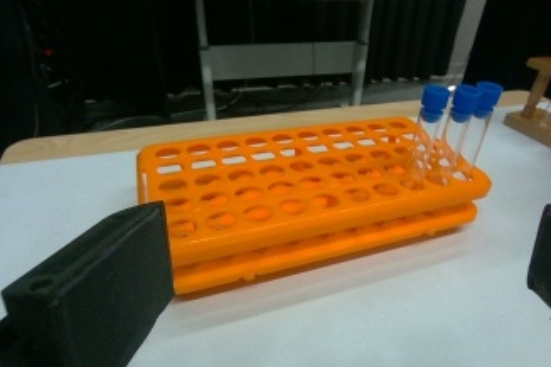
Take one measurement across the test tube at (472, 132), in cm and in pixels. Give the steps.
Physical span ≈ 6.1 cm
Endpoints: (460, 169), (491, 82)
Span in the image = √((491 - 460)² + (169 - 82)²) = 92 px
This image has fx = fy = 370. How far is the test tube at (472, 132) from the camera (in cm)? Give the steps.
Distance from the camera = focal length · physical span / span in the image = 370 · 6.1 / 92 = 24.5 cm
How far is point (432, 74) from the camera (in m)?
2.612
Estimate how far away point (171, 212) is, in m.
0.221
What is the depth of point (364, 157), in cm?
29.0
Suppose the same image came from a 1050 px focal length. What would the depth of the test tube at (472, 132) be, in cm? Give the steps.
Distance from the camera = focal length · physical span / span in the image = 1050 · 6.1 / 92 = 69.6 cm
